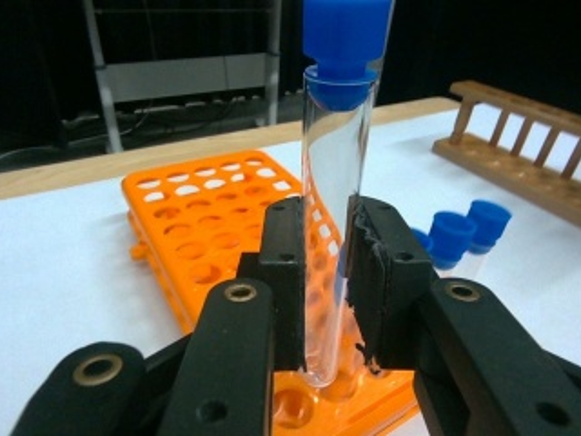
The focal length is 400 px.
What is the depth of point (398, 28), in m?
1.456
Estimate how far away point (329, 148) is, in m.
0.075
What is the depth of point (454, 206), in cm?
39.2
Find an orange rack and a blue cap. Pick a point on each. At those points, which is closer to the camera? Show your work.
Orange rack: at (198, 202), depth ~ 28.4 cm
Blue cap: at (489, 215), depth ~ 16.0 cm
Compare the depths: 16.0 < 28.4
Answer: blue cap
